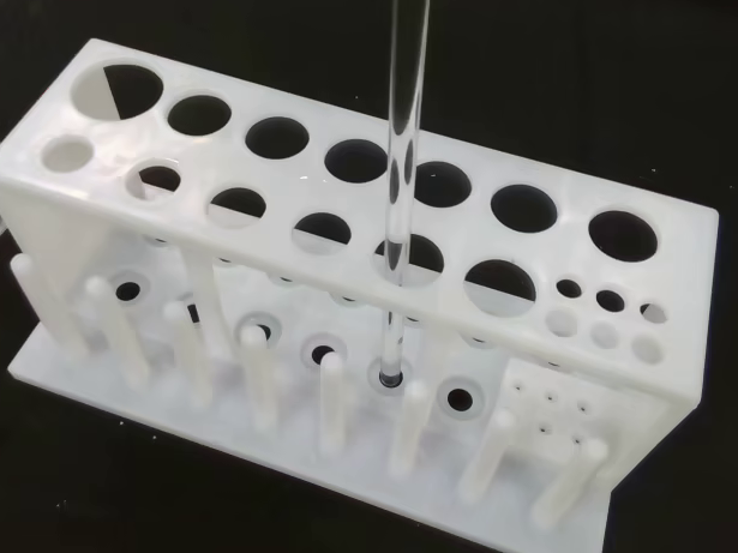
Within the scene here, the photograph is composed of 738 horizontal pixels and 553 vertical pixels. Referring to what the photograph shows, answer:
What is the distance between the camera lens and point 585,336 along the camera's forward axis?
0.209 metres

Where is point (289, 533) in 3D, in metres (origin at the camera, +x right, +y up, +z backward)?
(-0.028, -0.091, -0.261)

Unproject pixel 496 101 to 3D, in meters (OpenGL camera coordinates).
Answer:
(0.067, 0.092, -0.385)

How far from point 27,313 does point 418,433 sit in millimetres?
174

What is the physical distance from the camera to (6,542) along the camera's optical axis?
25.5cm

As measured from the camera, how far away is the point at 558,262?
222 mm

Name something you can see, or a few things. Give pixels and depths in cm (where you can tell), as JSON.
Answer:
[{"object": "glass rod", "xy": [400, 188]}, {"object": "white test tube rack", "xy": [342, 308], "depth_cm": 30.7}]

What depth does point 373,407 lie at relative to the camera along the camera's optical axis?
0.283m

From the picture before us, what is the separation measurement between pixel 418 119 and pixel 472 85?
8.75 inches

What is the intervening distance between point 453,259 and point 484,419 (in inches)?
3.42

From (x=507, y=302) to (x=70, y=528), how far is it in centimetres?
18.6

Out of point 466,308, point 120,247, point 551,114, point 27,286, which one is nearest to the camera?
point 466,308

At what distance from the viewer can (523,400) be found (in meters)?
0.275

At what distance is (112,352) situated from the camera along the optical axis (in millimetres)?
289

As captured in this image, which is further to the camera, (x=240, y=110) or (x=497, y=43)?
(x=497, y=43)

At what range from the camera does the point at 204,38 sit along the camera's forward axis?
0.403 metres

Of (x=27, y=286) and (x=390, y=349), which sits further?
(x=390, y=349)

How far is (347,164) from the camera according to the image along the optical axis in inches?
13.92
